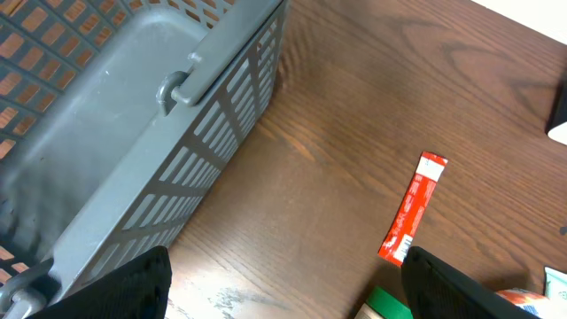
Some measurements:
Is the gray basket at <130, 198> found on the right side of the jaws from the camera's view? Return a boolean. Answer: false
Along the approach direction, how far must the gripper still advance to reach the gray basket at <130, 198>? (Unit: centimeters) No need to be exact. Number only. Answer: 4
